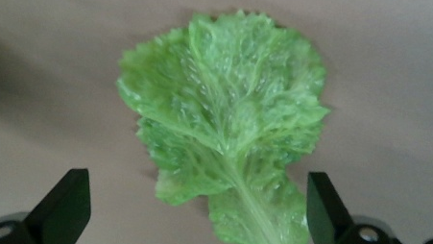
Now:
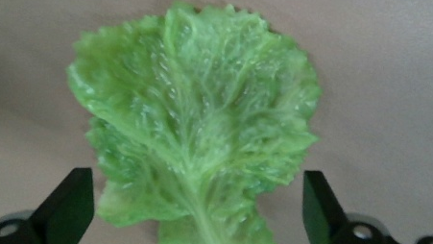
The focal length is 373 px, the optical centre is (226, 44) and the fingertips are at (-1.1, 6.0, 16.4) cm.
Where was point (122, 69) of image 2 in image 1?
[159, 76]
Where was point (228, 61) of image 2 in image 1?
[245, 57]
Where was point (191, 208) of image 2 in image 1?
[233, 182]
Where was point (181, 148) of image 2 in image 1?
[217, 133]
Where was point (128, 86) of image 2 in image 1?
[166, 89]
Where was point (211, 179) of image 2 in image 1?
[245, 156]
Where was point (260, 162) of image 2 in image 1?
[285, 137]
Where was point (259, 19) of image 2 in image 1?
[266, 18]
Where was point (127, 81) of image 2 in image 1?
[165, 85]
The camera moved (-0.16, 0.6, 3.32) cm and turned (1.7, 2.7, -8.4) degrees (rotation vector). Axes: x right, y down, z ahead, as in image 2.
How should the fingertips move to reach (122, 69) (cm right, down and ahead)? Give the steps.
Match in image 1: (159, 76)
Lens distortion: small
Without the rotation = (159, 76) rotated by (-1.7, -2.7, 8.4) degrees = (136, 76)
Disparity in x = 136 - 122 = 14 px
Pixels from centre = 136 - 226 = -90 px
Depth = (focal length * move right - pixels from centre * move ahead) / disparity = (373 * (-0.16) - (-90) * 3.32) / 14 = (-59.68 - (-298.8)) / 14 = 239.12 / 14 = 17.1 cm
Right of the camera = (x - centre x) * depth / focal length = (122 - 226) * 17.1 / 373 = -4.8 cm
Down from the camera = (y - centre y) * depth / focal length = (69 - 44) * 17.1 / 373 = 1.1 cm
From the fingertips = (right, down, depth) - fingertips = (-4.8, 1.1, 17.1) - (-1.1, 6.0, 16.4) = (-3.7, -4.9, 0.7) cm
If I closed now, would that point be between the fingertips? no
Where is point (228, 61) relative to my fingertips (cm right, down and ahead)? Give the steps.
Match in image 1: (245, 57)
Lens distortion: small
Without the rotation = (245, 57) rotated by (-1.7, -2.7, 8.4) degrees = (225, 69)
Disparity in y = 69 - 61 = 8 px, too small to triangulate
Estimated depth ≈ 16.8 cm
Right of the camera = (x - centre x) * depth / focal length = (228 - 226) * 16.8 / 373 = 0.1 cm
Down from the camera = (y - centre y) * depth / focal length = (61 - 44) * 16.8 / 373 = 0.8 cm
From the fingertips = (right, down, depth) - fingertips = (0.1, 0.8, 16.8) - (-1.1, 6.0, 16.4) = (1.2, -5.2, 0.4) cm
If I closed now, would that point be between the fingertips? no
